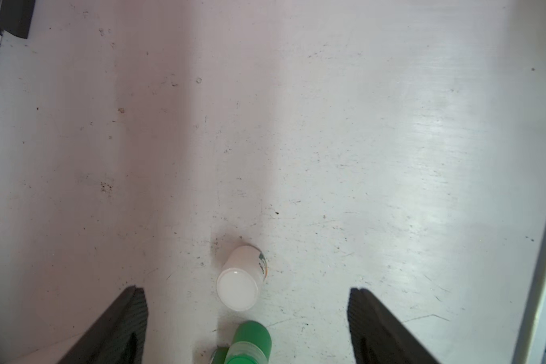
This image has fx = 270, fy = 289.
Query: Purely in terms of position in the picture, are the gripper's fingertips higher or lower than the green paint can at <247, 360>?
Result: higher
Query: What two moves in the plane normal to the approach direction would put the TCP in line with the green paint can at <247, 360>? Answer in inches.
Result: left 0.2 in, down 5.2 in
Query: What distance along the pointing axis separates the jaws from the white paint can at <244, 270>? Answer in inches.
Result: about 2.9 in
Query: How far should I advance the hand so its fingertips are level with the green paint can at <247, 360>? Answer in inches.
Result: about 2.0 in
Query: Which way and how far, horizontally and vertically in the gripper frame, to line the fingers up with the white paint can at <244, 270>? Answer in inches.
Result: left 0.3 in, down 2.7 in
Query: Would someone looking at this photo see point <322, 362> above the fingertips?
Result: no
